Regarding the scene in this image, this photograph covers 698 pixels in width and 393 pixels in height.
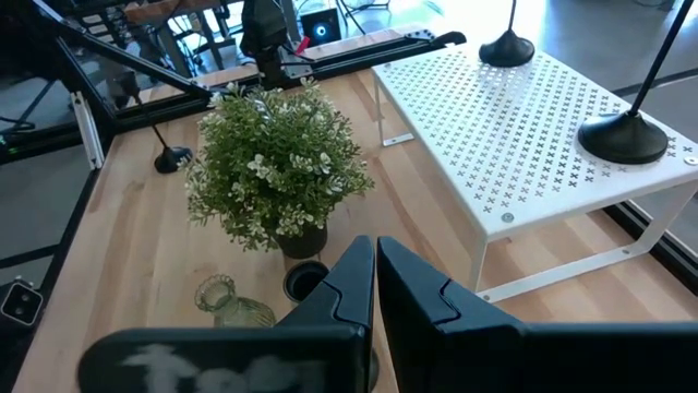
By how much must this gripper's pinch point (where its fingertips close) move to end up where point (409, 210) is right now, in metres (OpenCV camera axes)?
(0.073, 0.000, 0.386)

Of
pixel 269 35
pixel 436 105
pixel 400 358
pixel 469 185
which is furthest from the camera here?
pixel 269 35

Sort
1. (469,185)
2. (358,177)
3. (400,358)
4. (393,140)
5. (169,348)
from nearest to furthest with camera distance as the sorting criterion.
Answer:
1. (169,348)
2. (400,358)
3. (469,185)
4. (358,177)
5. (393,140)

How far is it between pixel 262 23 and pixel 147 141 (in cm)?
33.0

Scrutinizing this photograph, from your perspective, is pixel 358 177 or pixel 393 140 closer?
pixel 358 177

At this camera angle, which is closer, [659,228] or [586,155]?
[586,155]

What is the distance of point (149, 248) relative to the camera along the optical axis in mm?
515

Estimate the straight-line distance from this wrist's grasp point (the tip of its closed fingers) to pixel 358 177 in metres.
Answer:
0.25

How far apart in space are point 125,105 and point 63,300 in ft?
1.59

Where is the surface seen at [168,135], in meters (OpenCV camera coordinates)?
(-0.370, -0.124, 0.726)

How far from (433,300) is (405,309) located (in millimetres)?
11

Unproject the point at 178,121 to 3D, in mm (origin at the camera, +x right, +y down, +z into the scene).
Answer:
(-366, -161, 760)

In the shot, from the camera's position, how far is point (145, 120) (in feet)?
2.49

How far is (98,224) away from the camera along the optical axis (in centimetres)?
56.6

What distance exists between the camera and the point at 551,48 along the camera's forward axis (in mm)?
2445

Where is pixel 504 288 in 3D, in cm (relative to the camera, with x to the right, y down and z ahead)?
(17.2, 10.2, 39.4)

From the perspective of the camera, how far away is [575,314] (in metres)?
0.36

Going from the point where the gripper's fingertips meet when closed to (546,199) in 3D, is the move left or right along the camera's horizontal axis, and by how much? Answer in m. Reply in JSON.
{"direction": "right", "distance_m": 0.156}

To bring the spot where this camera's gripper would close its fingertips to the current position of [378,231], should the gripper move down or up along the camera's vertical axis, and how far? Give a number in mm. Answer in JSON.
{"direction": "down", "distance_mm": 28}

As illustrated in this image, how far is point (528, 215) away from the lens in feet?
0.95

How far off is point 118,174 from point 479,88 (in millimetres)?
632

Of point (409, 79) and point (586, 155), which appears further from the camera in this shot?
point (409, 79)

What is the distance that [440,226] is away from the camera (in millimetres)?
468

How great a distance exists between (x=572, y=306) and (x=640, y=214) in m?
0.15

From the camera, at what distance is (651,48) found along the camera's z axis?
223.7cm

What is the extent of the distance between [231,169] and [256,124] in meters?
0.05

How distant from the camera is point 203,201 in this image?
0.35m
